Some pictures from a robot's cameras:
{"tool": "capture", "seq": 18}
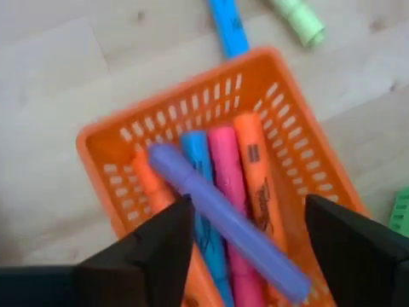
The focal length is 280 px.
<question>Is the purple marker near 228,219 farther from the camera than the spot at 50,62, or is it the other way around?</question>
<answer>the spot at 50,62</answer>
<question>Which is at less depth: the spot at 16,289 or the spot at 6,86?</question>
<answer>the spot at 16,289</answer>
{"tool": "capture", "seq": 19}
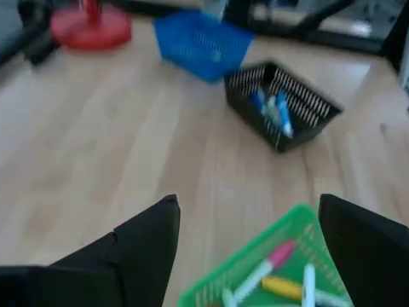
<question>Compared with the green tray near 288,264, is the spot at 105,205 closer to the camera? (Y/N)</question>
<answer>N</answer>
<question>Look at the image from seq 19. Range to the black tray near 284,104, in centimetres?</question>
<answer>about 41.0cm</answer>
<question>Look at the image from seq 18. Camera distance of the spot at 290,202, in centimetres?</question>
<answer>about 18.3cm</answer>
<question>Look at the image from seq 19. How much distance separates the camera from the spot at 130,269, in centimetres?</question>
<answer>about 6.5cm</answer>
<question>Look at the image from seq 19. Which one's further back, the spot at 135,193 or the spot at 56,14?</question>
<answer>the spot at 56,14</answer>
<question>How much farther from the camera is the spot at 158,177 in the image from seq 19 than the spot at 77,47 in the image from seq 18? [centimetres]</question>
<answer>14.0cm</answer>
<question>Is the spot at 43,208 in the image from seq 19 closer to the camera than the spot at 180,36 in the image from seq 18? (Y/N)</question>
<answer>N</answer>
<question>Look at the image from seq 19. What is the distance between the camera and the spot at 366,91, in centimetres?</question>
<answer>about 50.7cm</answer>
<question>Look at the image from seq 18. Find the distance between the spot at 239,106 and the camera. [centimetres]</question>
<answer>about 17.9cm</answer>
